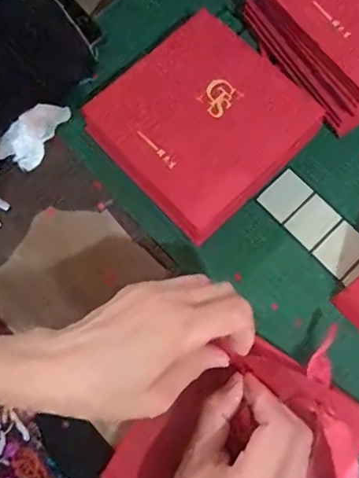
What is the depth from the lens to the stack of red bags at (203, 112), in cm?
41.0
